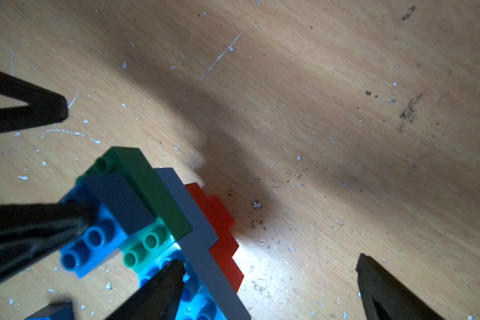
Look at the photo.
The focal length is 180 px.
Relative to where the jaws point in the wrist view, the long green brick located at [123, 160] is 4.5 centimeters up.
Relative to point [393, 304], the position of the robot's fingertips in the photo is higher.
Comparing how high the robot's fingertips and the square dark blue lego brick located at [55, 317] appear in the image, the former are higher.
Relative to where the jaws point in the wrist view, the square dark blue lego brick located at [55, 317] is 12.5 centimeters down.
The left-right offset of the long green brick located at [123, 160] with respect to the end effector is 7.6 centimeters left.
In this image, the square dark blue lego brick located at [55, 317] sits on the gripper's left.
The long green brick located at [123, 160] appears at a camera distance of 9.8 centimeters.
